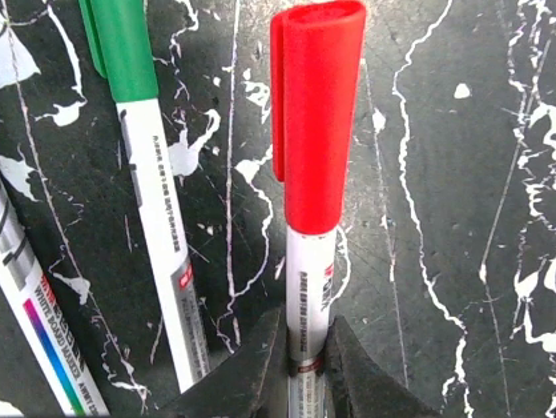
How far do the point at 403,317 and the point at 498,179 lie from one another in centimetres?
5.4

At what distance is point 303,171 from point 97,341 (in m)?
0.097

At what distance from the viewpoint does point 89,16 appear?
12.6cm

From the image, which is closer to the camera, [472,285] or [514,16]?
[514,16]

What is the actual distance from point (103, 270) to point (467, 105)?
0.378ft

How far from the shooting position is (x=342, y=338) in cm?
11.4

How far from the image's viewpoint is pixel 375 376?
9.1 cm

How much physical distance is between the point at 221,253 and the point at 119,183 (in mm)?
34

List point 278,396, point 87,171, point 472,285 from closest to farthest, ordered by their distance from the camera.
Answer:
point 278,396
point 87,171
point 472,285

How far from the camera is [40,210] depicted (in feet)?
0.461

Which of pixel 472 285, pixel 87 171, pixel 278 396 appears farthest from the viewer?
pixel 472 285

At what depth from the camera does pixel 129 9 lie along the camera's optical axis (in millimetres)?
124

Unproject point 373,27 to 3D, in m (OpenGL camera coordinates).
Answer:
(0.026, 0.048, -0.143)

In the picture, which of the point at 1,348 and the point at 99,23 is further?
the point at 1,348

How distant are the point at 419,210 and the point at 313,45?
99 millimetres

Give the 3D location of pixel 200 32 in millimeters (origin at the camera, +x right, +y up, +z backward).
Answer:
(-19, 44, -136)

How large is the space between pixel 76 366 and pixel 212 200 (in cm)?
5.9

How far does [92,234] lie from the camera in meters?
0.145

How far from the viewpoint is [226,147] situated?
0.475ft

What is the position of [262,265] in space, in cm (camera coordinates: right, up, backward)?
(-0.4, -1.7, -15.6)

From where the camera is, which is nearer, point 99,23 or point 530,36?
point 99,23

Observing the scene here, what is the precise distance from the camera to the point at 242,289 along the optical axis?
157 millimetres

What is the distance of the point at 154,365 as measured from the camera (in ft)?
0.520
